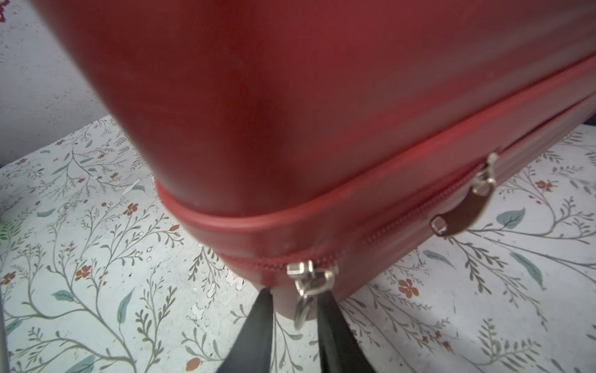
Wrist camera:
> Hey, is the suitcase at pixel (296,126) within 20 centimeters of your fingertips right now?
Yes
